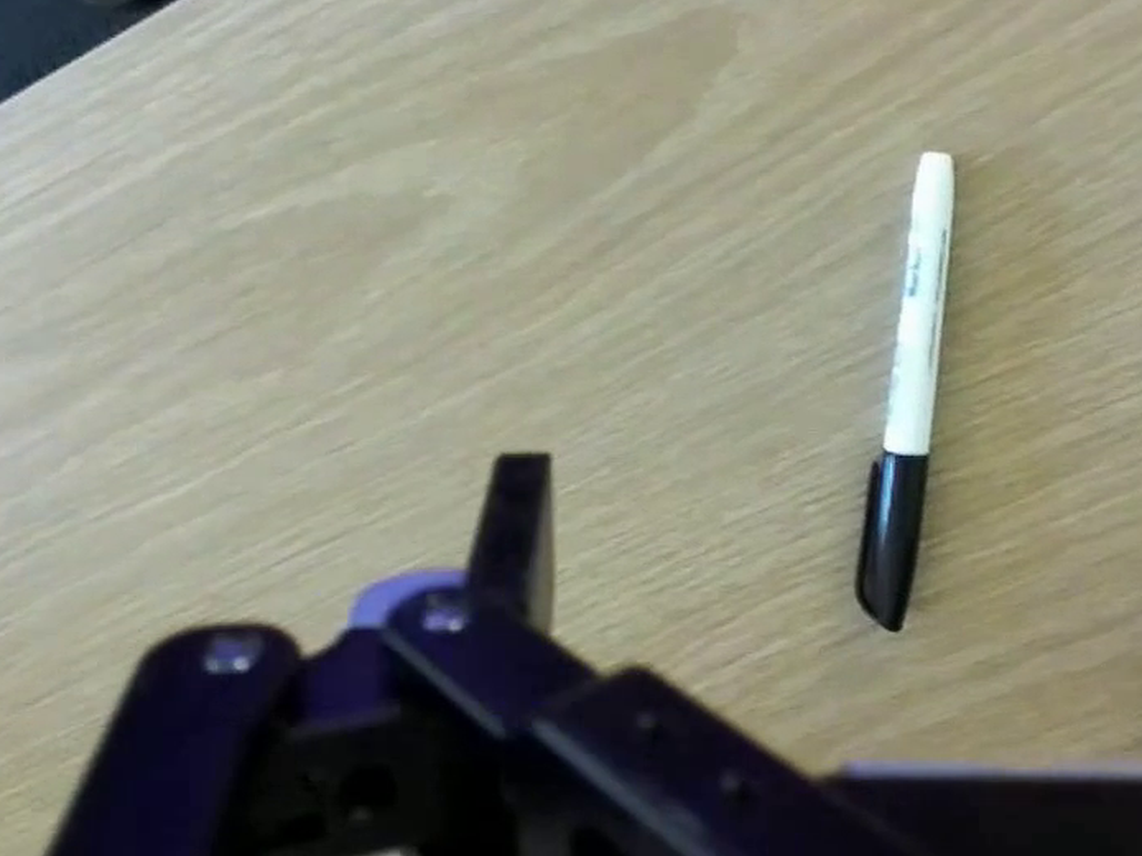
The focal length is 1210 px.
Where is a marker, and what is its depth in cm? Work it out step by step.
Location: (894, 516)
Endpoints: (880, 623), (937, 154)
Size in pixels = √((937 - 880)² + (623 - 154)²) = 472 px
Real size ≈ 14.0 cm
Distance from the camera = focal length × real size / size in pixels = 1210 × 14.0 / 472 = 35.9 cm
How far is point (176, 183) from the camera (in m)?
0.392
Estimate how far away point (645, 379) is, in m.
0.376
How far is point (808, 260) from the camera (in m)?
0.365
